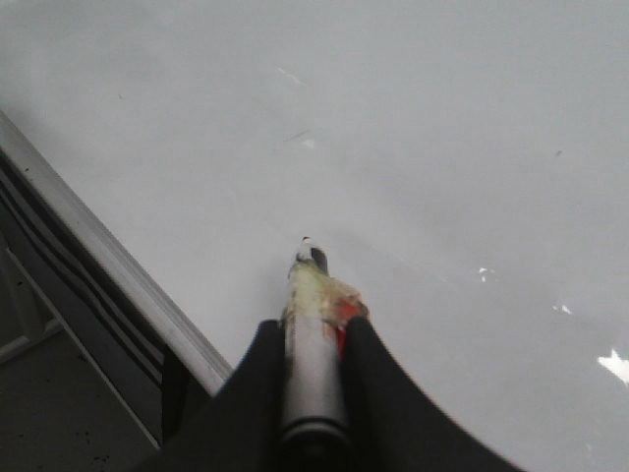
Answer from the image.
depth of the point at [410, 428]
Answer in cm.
7.1

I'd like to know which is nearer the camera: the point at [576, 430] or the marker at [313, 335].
marker at [313, 335]

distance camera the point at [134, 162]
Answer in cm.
30.6

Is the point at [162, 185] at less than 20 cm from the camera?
no

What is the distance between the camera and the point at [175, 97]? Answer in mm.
312

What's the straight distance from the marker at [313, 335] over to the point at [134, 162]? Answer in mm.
241

